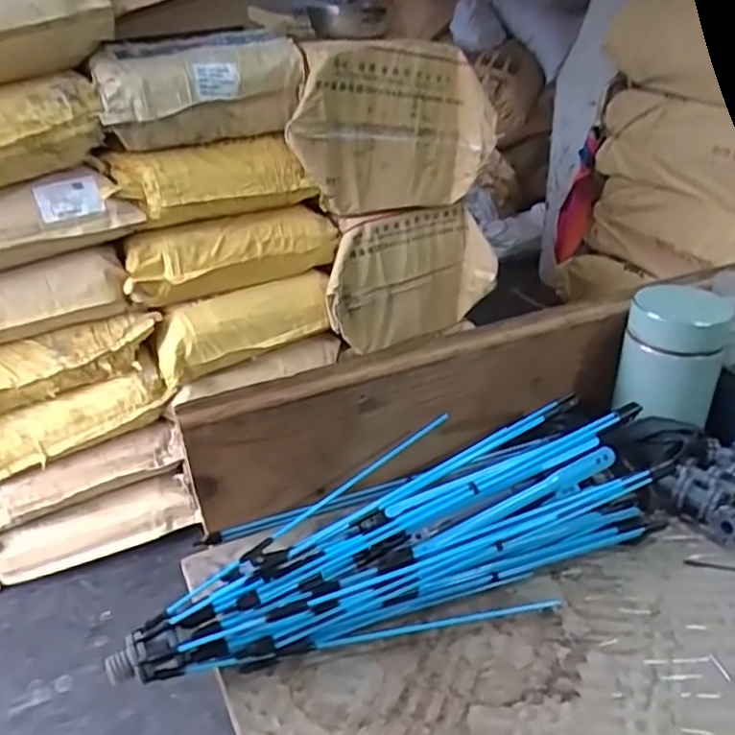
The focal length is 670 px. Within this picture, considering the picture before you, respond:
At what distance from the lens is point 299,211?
4.394ft

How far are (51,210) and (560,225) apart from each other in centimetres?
161.2

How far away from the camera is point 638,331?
0.457 metres

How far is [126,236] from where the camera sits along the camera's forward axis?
1.211 metres

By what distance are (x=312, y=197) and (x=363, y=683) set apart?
112.8 centimetres

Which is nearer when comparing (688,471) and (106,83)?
(688,471)

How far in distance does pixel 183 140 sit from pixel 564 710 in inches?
45.25

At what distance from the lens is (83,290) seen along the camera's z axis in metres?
1.190

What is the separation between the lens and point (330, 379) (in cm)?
41.0

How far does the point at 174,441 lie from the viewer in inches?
53.22

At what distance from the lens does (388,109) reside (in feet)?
4.199

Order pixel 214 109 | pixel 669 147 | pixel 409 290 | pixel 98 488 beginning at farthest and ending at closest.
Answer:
1. pixel 669 147
2. pixel 409 290
3. pixel 98 488
4. pixel 214 109

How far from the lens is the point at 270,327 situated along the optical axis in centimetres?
140.0

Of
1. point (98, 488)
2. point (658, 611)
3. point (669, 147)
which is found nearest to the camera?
point (658, 611)

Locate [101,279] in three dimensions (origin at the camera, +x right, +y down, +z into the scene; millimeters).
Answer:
(-480, -158, 1204)

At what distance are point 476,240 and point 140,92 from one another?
2.399 ft

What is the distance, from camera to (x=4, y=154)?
1052mm

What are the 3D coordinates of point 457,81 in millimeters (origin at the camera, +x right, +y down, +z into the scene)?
(179, -572, 1333)

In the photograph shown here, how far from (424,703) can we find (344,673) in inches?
1.67

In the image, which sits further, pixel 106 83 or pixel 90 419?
pixel 90 419

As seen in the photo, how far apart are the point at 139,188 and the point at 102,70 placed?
0.199m

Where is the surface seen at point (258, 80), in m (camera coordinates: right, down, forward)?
(-0.194, -0.511, 1.188)

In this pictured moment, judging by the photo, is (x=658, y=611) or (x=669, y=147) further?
(x=669, y=147)
